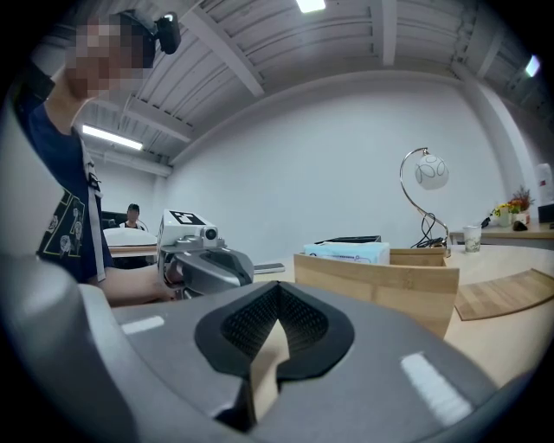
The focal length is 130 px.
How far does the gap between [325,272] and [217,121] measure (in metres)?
2.549

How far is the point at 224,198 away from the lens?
5.492 feet

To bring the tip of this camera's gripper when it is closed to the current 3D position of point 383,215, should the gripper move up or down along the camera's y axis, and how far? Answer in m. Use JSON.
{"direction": "up", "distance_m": 0.079}

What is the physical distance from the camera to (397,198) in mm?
871

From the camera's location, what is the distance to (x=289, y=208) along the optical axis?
128.6cm

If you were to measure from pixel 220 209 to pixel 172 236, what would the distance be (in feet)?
5.474

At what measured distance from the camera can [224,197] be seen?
1675 millimetres

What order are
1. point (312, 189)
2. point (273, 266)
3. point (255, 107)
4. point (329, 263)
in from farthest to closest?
point (255, 107)
point (312, 189)
point (273, 266)
point (329, 263)

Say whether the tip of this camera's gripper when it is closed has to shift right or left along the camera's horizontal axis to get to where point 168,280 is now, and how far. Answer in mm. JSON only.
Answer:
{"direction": "left", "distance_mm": 152}

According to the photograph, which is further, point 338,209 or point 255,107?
point 255,107

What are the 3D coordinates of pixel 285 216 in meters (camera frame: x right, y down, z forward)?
(0.070, -0.014, 1.303)

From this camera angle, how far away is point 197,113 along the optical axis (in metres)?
1.777

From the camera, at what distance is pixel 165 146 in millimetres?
2357

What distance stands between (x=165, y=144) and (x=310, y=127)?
329.0 centimetres

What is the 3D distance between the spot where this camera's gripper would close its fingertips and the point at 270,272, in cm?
33.0

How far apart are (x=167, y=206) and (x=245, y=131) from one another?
2.514 metres

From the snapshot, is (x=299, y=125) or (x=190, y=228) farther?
(x=299, y=125)

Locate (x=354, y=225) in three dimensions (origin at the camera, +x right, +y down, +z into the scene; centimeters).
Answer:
(65.6, 6.3, 103.1)

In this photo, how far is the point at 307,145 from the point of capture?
1224 mm

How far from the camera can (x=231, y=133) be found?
5.595 feet

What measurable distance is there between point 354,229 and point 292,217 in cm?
58.3

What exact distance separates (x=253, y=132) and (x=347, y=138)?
3.811ft

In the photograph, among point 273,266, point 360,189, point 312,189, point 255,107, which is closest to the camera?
point 273,266

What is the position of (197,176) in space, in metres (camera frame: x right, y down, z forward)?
(-1.388, -0.711, 1.995)

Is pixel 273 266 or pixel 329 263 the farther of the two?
pixel 273 266

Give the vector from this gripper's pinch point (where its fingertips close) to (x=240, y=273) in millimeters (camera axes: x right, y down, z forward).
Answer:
(-32, 5, 20)

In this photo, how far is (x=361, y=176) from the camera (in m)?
1.011
